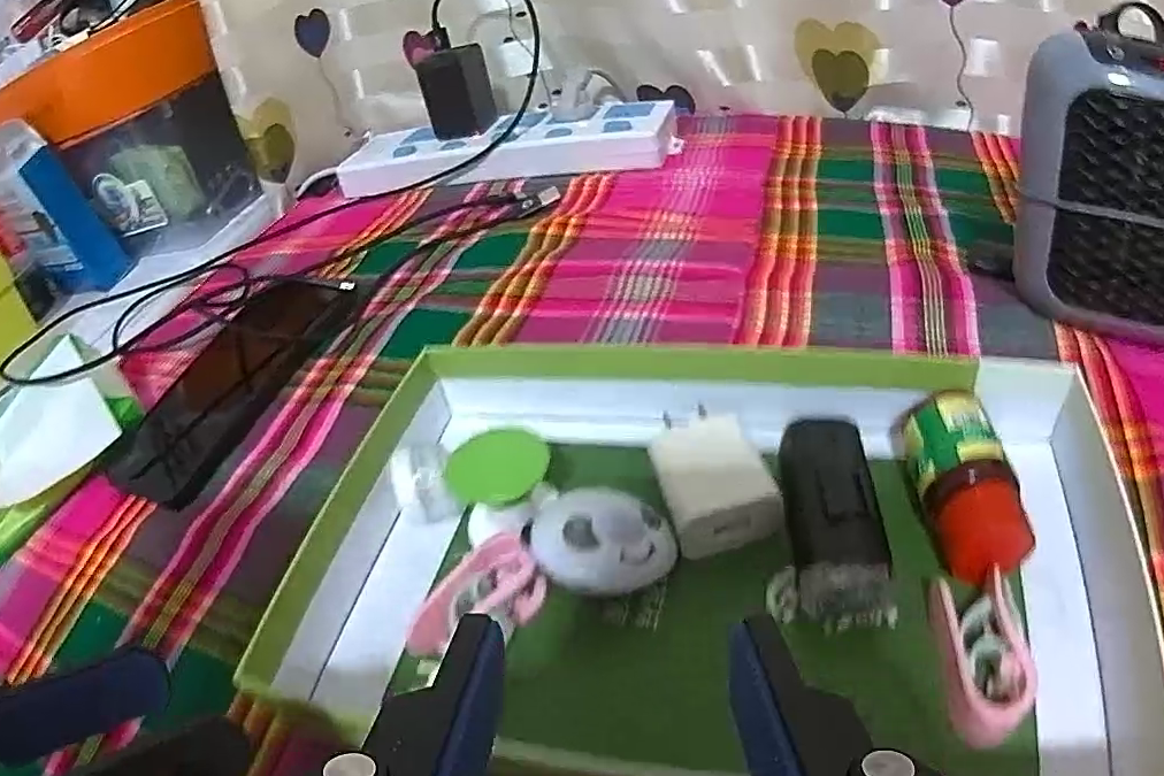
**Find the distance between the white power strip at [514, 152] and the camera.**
Around 0.444 metres.

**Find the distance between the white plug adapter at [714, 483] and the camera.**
Around 0.209 metres.

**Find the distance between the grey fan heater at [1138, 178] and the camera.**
Around 0.202 metres.

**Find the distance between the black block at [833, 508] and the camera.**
Around 0.191 metres.

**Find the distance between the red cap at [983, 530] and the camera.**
Around 0.175 metres.

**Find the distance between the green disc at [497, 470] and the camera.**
Around 0.213 metres.

